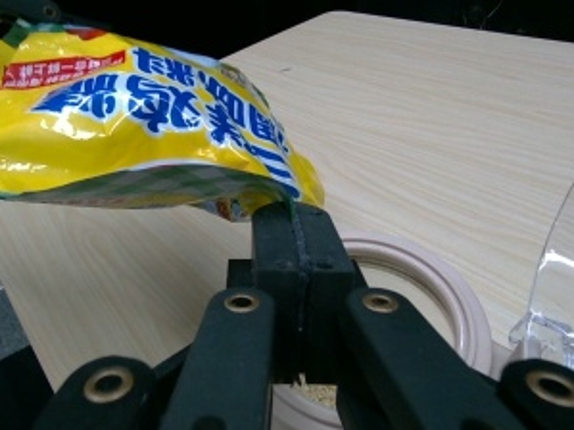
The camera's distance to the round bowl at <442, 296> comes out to fourteen centimetres.
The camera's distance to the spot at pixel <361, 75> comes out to forty-nine centimetres.
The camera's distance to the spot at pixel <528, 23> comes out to one hundred seventy-three centimetres.
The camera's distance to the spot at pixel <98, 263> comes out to thirty centimetres.
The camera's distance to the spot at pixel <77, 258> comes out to thirty centimetres.
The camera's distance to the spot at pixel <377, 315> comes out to seven centimetres.
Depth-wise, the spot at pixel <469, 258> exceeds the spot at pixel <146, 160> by eighteen centimetres.
